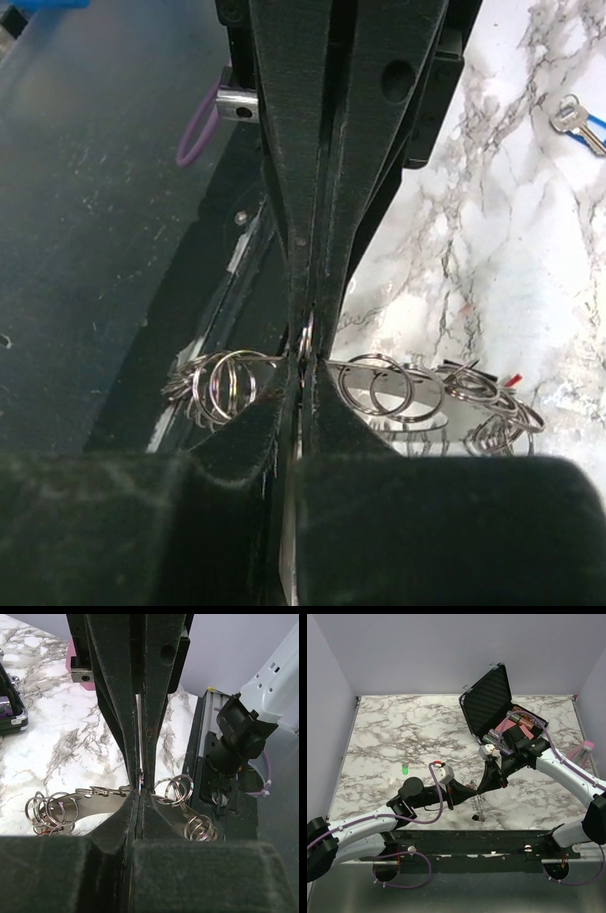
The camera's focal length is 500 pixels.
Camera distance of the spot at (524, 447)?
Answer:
12 inches
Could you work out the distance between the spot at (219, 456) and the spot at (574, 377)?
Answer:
11 inches
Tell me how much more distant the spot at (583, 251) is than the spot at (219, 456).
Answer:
10 inches
